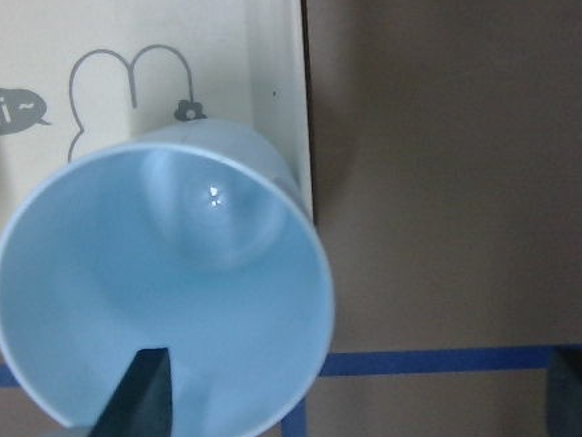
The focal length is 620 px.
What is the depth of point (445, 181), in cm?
22.2
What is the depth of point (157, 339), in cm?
17.8
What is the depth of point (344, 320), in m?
0.23
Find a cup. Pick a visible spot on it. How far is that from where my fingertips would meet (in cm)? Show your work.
Where the fingertips would meet: pixel (365, 360), depth: about 16.0 cm
Cup: pixel (160, 295), depth: about 19.6 cm
Forward = object depth - fingertip depth = 19.6 - 16.0 = 3.6 cm
Right of the fingertips: about -6.2 cm
Down from the fingertips: about -0.8 cm
Straight-line distance = sqrt(forward^2 + right^2 + down^2) = sqrt(3.6^2 + (-6.2)^2 + (-0.8)^2) = 7.2 cm
